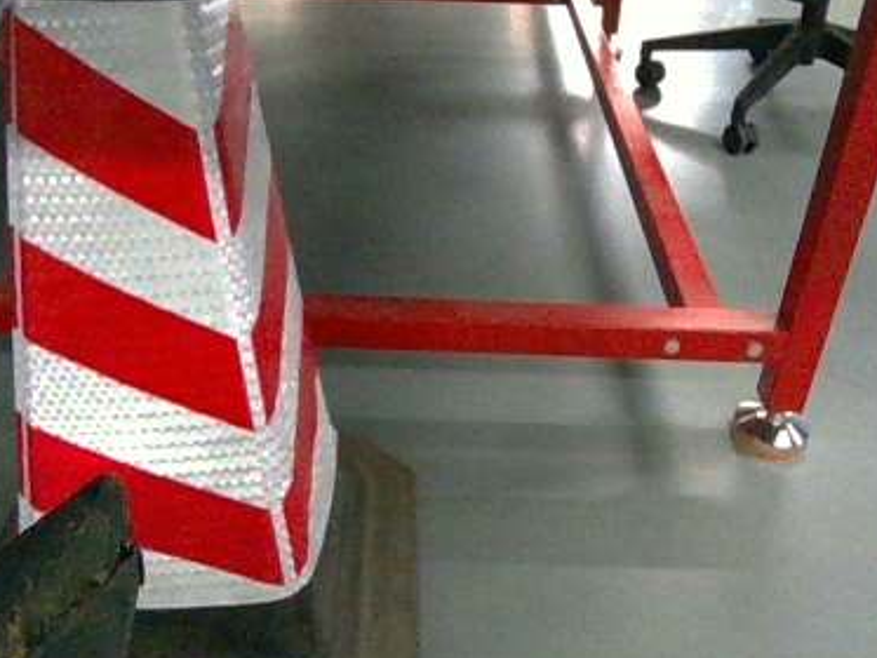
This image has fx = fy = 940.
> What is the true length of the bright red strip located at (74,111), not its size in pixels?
121mm
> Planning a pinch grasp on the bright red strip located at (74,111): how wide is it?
52mm
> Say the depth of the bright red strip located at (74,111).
507mm
